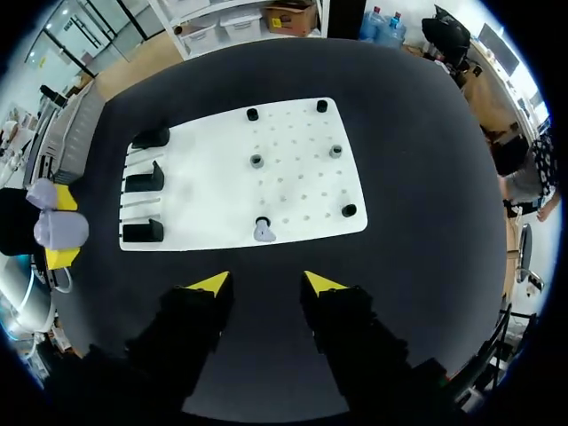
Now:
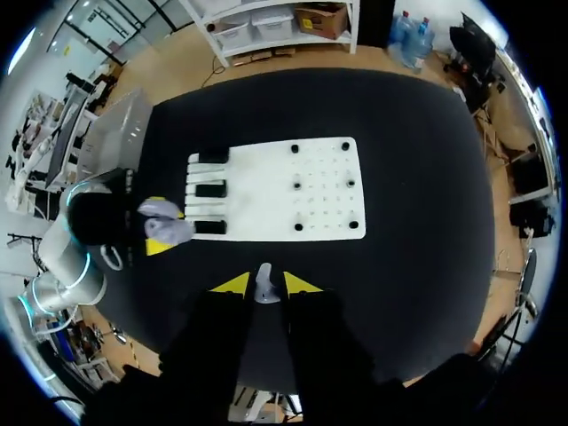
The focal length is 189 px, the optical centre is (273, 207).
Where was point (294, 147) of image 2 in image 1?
[251, 114]
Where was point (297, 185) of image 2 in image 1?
[258, 161]
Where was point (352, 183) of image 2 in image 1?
[338, 150]
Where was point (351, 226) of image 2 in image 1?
[346, 213]
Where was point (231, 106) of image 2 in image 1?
[179, 84]
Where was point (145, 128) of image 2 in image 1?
[95, 126]
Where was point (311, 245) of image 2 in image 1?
[290, 248]
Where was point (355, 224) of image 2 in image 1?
[351, 210]
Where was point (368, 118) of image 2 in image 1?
[347, 79]
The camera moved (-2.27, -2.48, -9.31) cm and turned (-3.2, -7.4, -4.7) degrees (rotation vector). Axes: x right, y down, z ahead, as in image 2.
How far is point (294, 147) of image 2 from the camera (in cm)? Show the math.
Same point in image 1: (251, 114)
Lens distortion: too large to triangulate
Depth ~ 27.4 cm
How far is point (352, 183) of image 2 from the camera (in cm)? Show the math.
Same point in image 1: (338, 150)
Lens distortion: too large to triangulate
Depth ~ 25.5 cm
